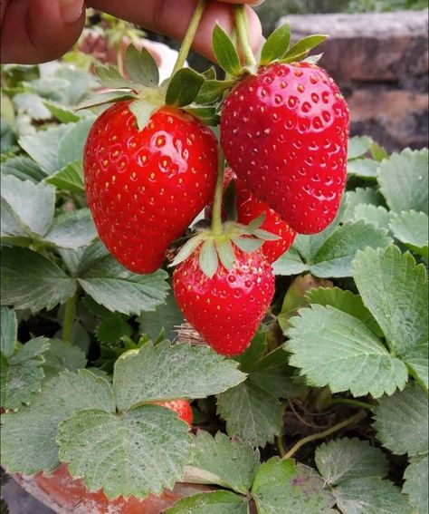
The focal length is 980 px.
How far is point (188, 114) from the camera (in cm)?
28.7
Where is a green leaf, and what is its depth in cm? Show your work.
Location: (171, 373)
Edges: (113, 379), (243, 373)
Size in the image = sqrt((243 - 113)^2 + (379 - 373)^2) = 130 px
Actual size ≈ 4.5 cm
Depth = focal length * actual size / size in the image = 980 * 4.5 / 130 = 33.9 cm
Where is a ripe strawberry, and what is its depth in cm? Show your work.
Location: (290, 142)
Edges: (270, 64), (313, 231)
Size in the image = sqrt((313 - 270)^2 + (231 - 64)^2) = 172 px
Actual size ≈ 4.9 cm
Depth = focal length * actual size / size in the image = 980 * 4.9 / 172 = 27.9 cm
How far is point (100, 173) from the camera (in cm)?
28.7
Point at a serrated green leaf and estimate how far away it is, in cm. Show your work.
Location: (128, 449)
Edges: (60, 447), (189, 452)
Size in the image = sqrt((189 - 60)^2 + (452 - 447)^2) = 129 px
Actual size ≈ 4.2 cm
Depth = focal length * actual size / size in the image = 980 * 4.2 / 129 = 31.9 cm
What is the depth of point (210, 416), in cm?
40.5
